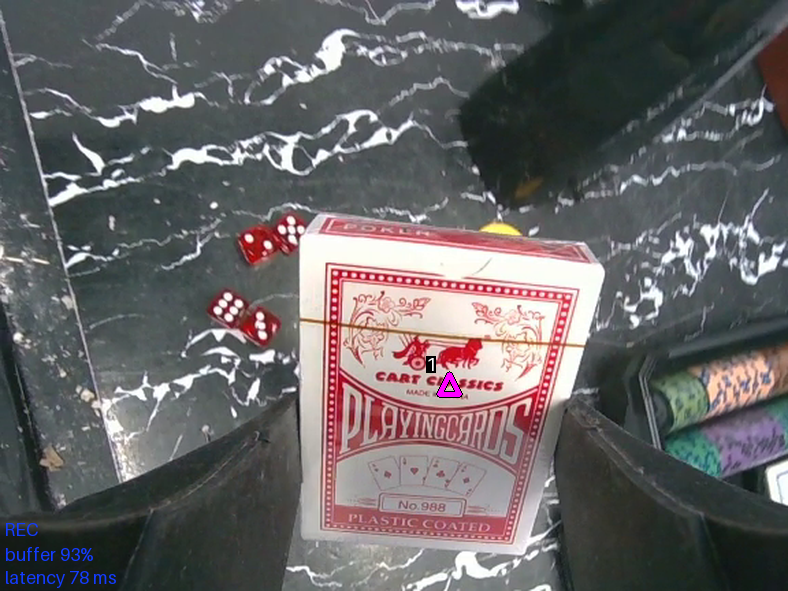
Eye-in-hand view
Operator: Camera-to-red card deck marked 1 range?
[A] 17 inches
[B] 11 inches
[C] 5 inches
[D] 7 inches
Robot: [C] 5 inches
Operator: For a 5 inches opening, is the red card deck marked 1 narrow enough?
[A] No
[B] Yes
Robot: [B] Yes
